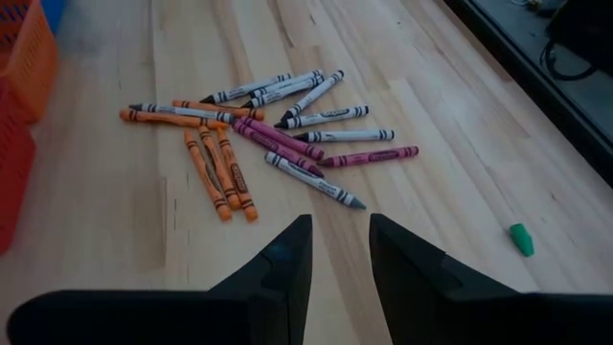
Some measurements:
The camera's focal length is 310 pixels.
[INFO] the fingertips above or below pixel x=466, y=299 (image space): above
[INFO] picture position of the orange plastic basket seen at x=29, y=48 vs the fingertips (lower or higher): higher
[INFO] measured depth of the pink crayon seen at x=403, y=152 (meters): 0.28
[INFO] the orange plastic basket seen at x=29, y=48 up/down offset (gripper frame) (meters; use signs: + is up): 0.06
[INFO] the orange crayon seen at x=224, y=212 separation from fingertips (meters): 0.14
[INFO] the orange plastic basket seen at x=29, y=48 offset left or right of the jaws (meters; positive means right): -0.23
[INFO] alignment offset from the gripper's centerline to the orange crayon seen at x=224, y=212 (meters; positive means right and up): (-0.07, -0.05)
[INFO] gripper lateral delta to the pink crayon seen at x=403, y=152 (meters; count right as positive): 0.07
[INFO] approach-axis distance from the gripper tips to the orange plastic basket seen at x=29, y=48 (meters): 0.16
